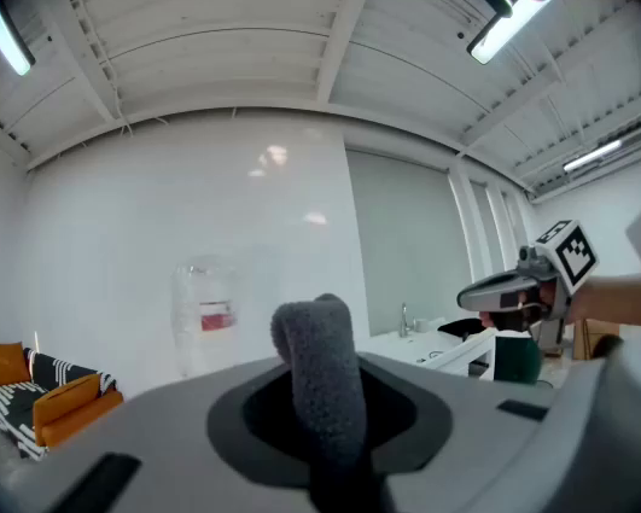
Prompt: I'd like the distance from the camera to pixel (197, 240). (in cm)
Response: 103.7cm

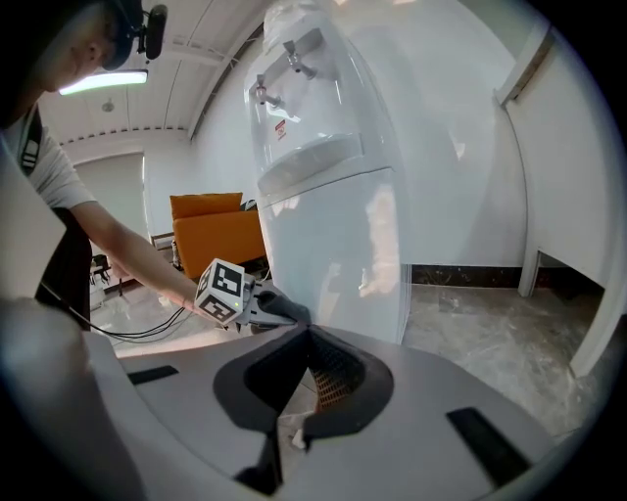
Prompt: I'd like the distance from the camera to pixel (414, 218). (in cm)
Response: 54.5cm

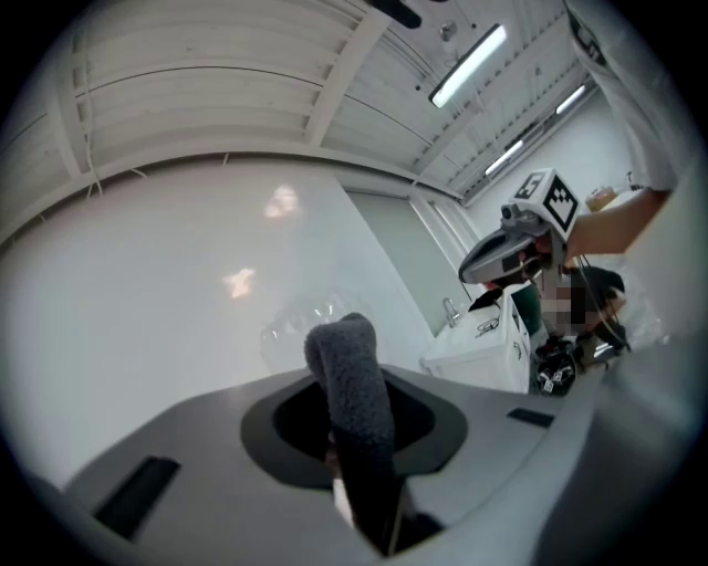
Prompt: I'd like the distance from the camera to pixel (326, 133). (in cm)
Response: 127.8cm

